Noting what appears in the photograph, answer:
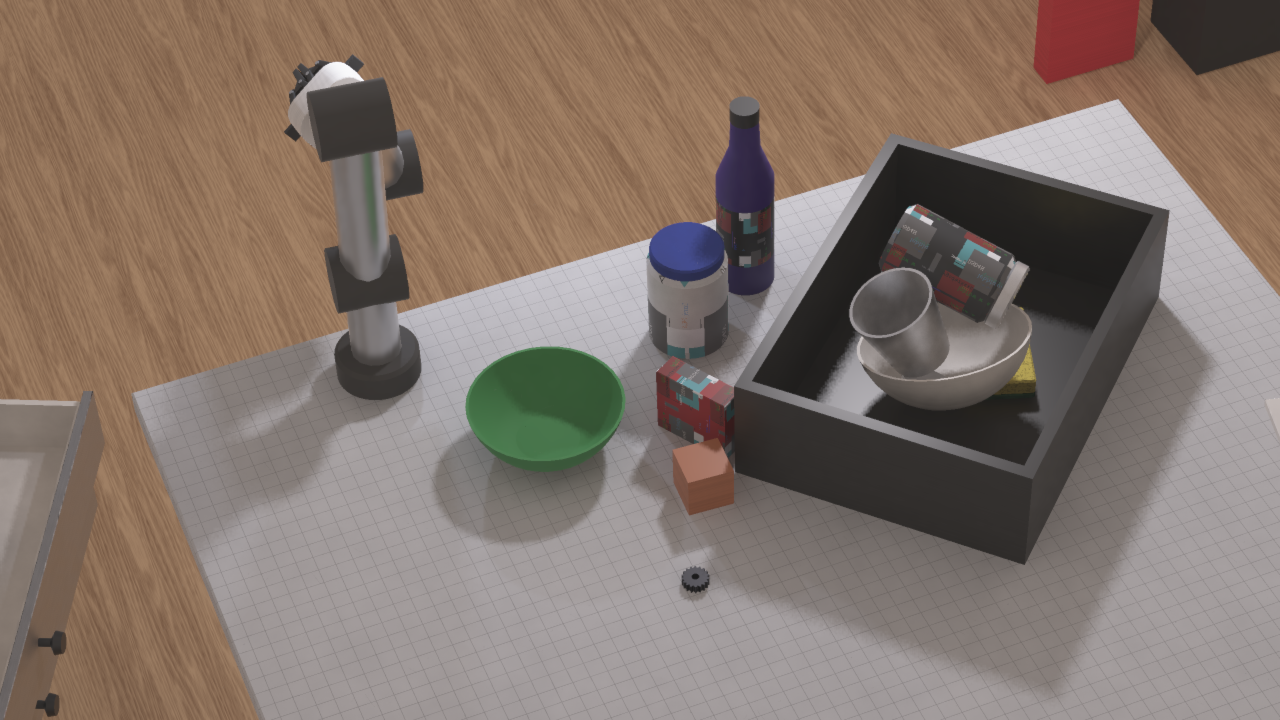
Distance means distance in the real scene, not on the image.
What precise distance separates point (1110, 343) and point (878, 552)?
31.1 centimetres

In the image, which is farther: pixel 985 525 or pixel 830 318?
pixel 830 318

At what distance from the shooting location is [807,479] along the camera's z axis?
290.3 cm

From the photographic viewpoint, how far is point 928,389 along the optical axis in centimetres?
287.4

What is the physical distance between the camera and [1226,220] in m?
4.365

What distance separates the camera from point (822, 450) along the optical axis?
286.5 cm

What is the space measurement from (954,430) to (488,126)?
1735 millimetres

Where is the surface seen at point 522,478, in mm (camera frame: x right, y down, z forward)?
(-115, 116, 2946)

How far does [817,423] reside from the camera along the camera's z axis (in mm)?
2842

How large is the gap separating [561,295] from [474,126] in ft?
4.837

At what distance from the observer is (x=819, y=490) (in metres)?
2.906

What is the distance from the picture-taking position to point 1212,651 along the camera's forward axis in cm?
276.7

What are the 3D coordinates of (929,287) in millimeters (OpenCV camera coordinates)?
(277, -69, 2875)

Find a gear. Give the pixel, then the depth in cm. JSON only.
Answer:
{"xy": [695, 579], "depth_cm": 284.7}

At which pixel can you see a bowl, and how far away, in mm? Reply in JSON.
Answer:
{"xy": [545, 407], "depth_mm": 3006}

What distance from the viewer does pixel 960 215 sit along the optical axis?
312.8 centimetres

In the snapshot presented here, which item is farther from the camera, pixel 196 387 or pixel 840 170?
pixel 840 170

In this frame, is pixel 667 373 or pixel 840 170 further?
pixel 840 170

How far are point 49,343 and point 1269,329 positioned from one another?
1.901 meters
